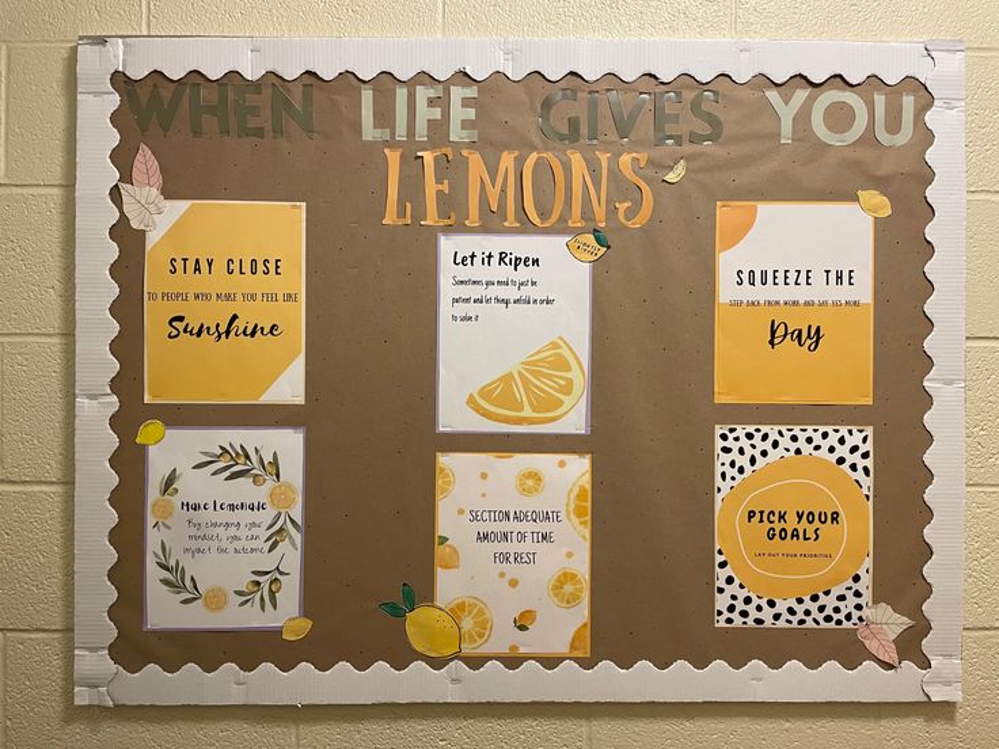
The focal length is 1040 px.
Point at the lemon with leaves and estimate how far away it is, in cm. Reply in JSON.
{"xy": [426, 626], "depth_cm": 144.0}
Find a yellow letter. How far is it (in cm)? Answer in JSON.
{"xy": [490, 186], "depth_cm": 144.7}
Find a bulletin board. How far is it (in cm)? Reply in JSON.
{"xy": [516, 371], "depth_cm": 144.5}
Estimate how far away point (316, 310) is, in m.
1.441
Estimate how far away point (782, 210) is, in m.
1.451
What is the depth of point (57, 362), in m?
1.453
